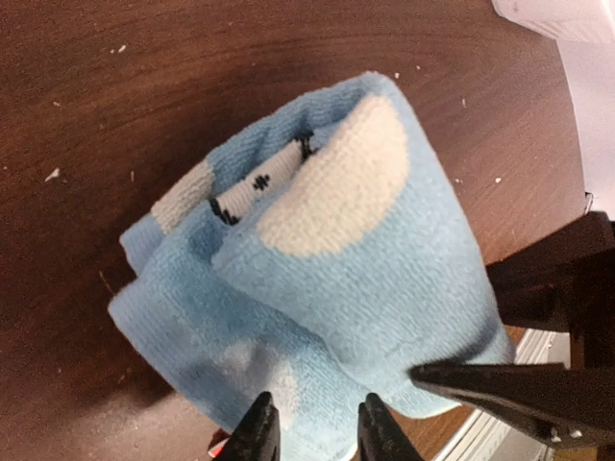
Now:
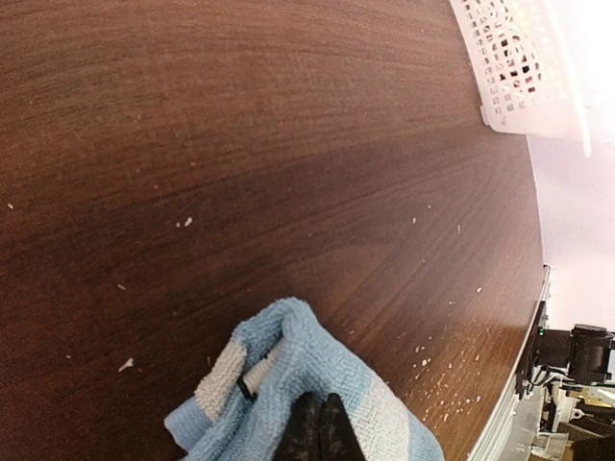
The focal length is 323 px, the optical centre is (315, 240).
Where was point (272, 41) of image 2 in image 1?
out of view
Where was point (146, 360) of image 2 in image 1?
[70, 171]
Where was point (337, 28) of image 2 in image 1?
out of view
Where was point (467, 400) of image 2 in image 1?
hidden
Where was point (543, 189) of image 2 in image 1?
[581, 106]
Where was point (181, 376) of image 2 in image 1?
[102, 190]
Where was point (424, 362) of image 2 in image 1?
hidden
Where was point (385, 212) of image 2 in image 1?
[354, 58]
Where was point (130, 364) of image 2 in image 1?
[56, 174]
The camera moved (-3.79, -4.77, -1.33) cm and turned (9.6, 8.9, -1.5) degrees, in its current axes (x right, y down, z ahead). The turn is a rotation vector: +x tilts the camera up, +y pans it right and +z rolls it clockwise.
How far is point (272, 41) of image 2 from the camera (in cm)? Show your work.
Same point in image 1: out of view, so can't triangulate
Depth ~ 11.8 cm
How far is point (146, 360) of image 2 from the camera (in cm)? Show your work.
Same point in image 1: (70, 171)
Lens distortion: too large to triangulate
Depth ~ 8.4 cm
